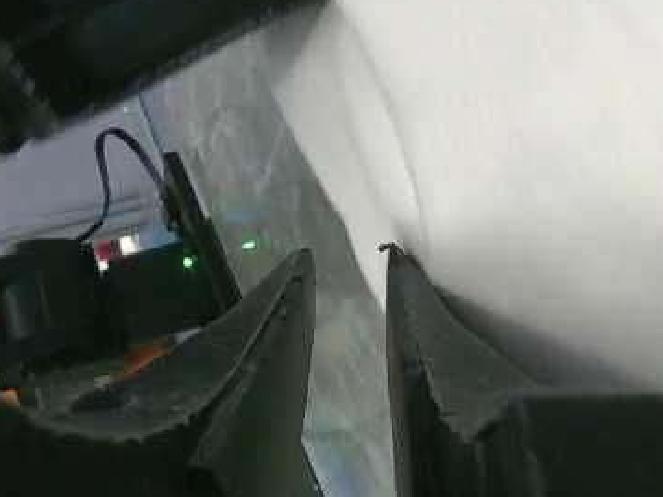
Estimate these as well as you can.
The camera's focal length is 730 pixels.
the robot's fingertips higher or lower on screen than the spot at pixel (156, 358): Higher.
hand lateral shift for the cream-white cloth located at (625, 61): 4 centimetres right.
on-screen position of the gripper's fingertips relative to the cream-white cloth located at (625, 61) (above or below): Below.
